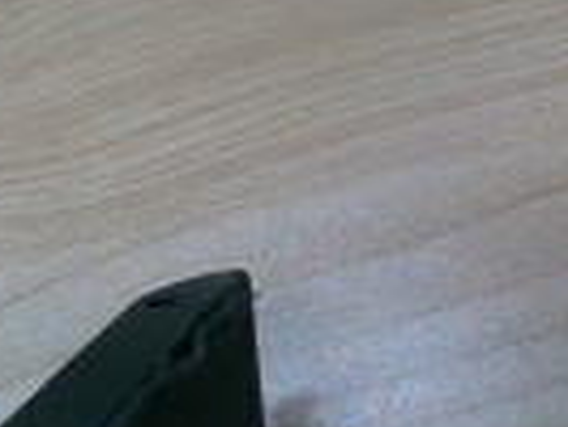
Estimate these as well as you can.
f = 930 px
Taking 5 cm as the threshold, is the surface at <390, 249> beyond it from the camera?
yes
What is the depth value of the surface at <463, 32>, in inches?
5
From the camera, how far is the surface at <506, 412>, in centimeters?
10
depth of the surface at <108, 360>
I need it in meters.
0.08
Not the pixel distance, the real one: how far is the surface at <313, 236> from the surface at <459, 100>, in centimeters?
3
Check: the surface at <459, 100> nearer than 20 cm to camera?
yes
